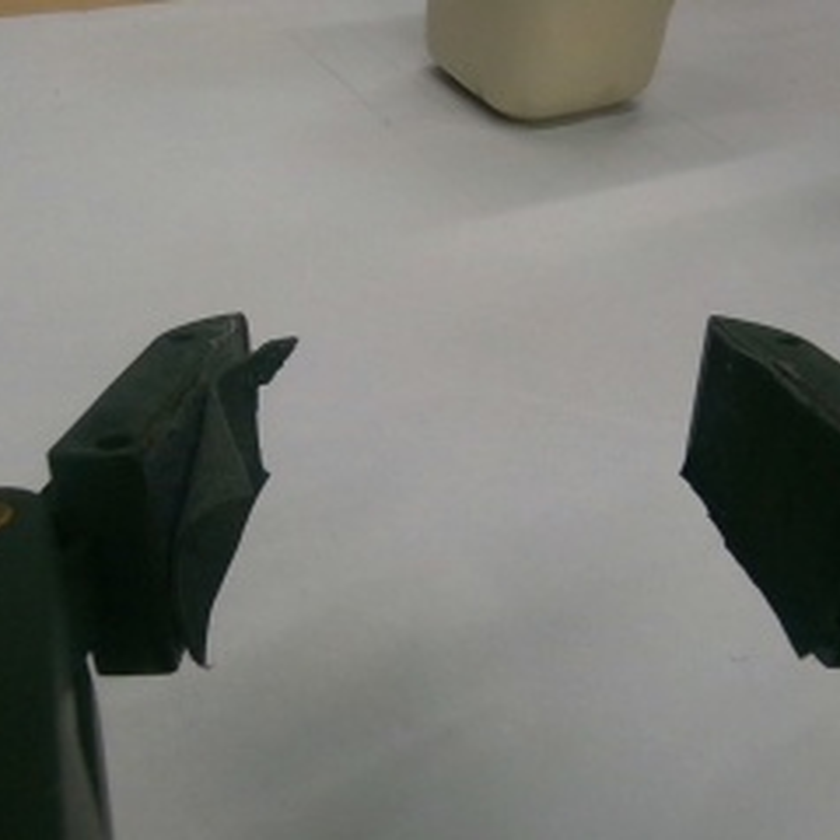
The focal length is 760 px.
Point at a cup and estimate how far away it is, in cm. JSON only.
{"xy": [551, 54], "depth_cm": 28.3}
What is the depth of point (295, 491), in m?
0.17
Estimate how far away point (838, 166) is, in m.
0.31
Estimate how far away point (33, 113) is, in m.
0.28
